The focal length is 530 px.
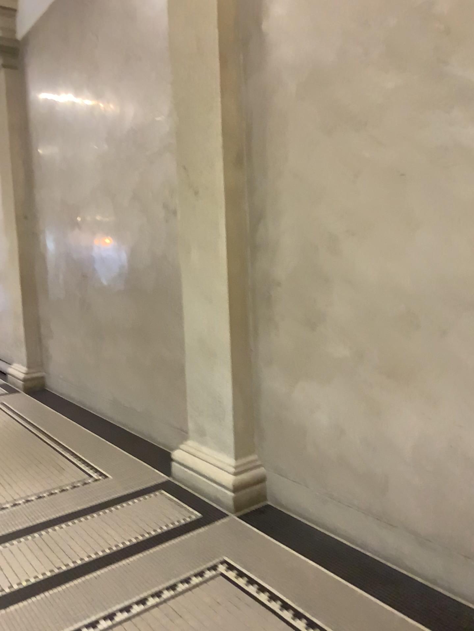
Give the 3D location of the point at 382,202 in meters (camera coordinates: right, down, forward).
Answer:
(0.68, -0.52, 2.47)

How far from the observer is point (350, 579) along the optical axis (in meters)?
2.53

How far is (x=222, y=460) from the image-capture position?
3377mm

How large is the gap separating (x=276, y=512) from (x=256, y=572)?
2.10ft

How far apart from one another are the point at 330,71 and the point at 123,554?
273 centimetres

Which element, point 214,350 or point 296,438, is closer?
point 296,438

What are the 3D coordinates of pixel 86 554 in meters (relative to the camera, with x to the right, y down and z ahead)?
(-0.81, 1.30, 2.83)

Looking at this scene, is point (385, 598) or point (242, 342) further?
point (242, 342)

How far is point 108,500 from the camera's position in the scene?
348 cm

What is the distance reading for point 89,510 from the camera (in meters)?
3.35

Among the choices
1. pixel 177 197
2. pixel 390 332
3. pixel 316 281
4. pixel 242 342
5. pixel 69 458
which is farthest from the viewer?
pixel 69 458

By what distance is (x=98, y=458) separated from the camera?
166 inches

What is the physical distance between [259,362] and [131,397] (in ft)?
6.32

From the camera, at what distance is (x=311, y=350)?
2.94 metres

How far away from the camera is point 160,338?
4277 millimetres

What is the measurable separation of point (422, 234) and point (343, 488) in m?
1.42

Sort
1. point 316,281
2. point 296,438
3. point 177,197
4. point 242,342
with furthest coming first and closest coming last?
1. point 177,197
2. point 242,342
3. point 296,438
4. point 316,281

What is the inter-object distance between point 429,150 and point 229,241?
1.30 m

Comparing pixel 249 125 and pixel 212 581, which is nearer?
pixel 212 581

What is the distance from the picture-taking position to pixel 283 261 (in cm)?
304

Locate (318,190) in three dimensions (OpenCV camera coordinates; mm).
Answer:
(425, -655, 2779)

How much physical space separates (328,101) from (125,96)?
7.54ft

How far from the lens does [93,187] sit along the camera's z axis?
499 cm
